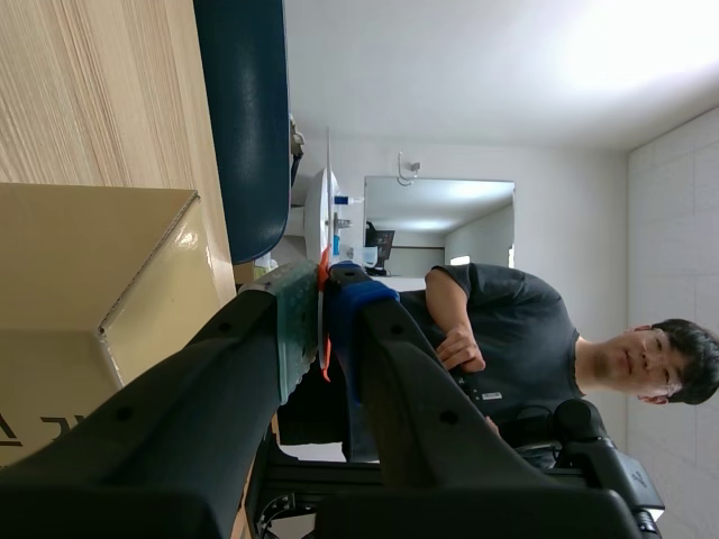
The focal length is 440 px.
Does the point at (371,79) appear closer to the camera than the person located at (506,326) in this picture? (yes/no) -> No
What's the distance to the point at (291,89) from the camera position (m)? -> 2.053 m
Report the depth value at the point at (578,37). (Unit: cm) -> 157.8 cm
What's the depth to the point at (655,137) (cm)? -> 239.9 cm
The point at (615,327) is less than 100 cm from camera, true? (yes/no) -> No
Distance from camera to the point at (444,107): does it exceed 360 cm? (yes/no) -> No
